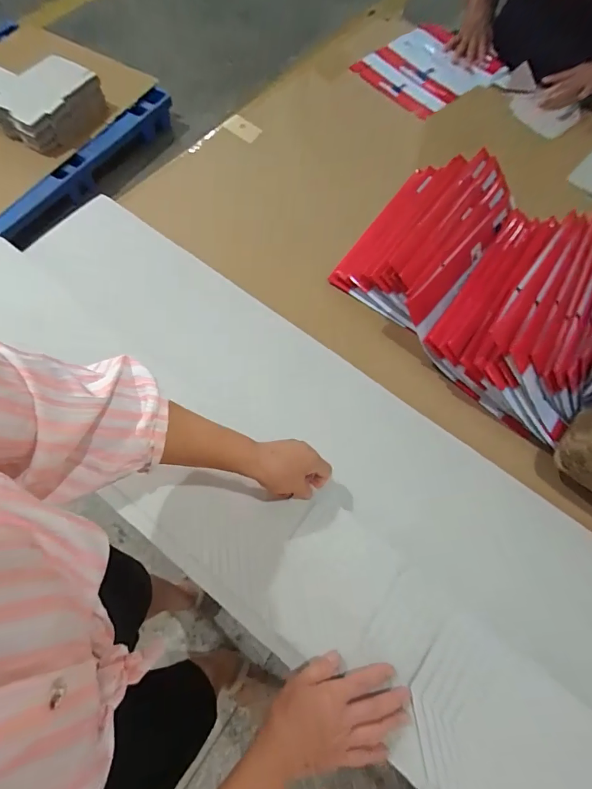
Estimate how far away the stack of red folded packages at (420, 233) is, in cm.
70.7
